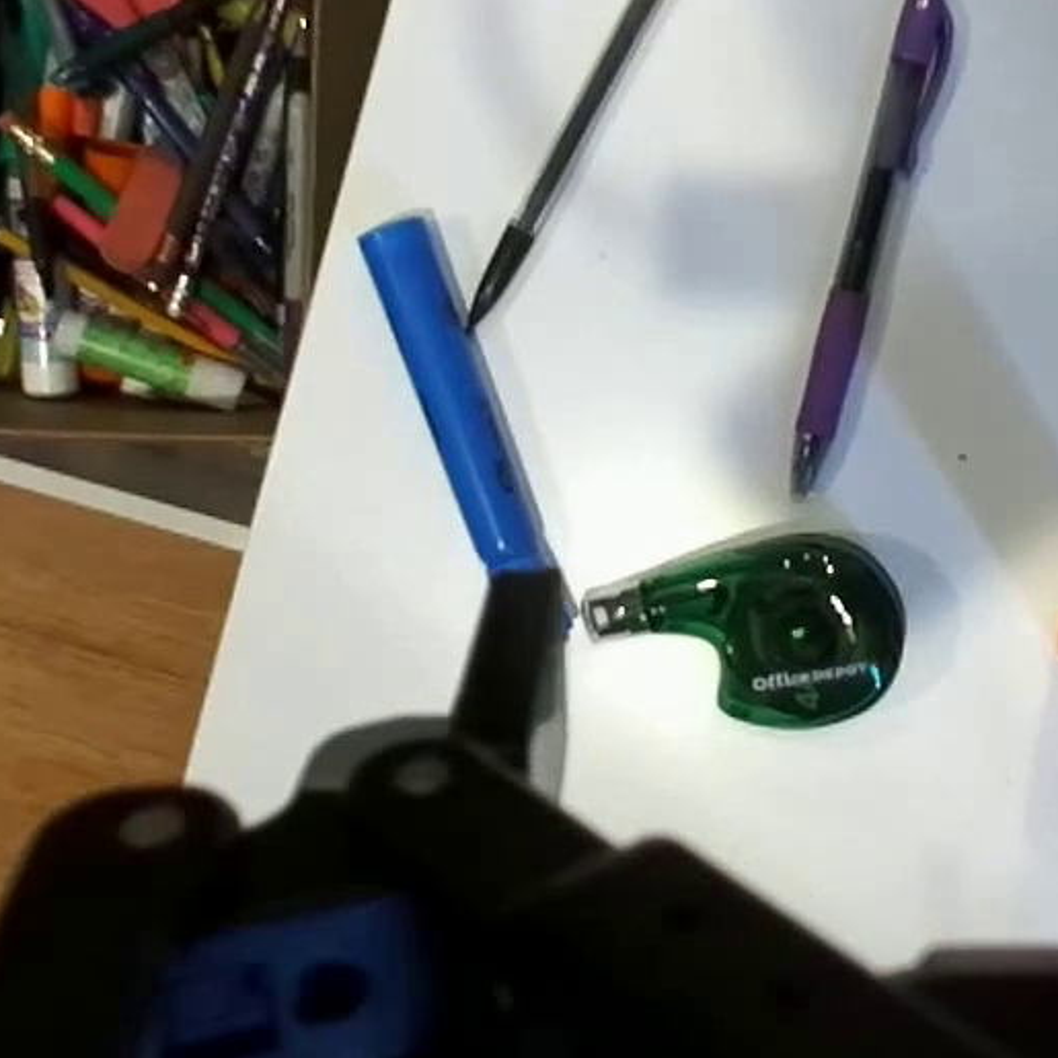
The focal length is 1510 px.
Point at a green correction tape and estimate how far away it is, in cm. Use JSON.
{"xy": [783, 600], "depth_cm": 39.3}
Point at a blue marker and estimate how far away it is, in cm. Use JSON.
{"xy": [399, 245], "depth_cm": 39.3}
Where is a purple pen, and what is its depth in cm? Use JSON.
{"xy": [919, 56], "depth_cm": 39.2}
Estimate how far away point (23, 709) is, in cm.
122.2
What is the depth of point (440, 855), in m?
0.10
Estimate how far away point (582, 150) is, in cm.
40.6
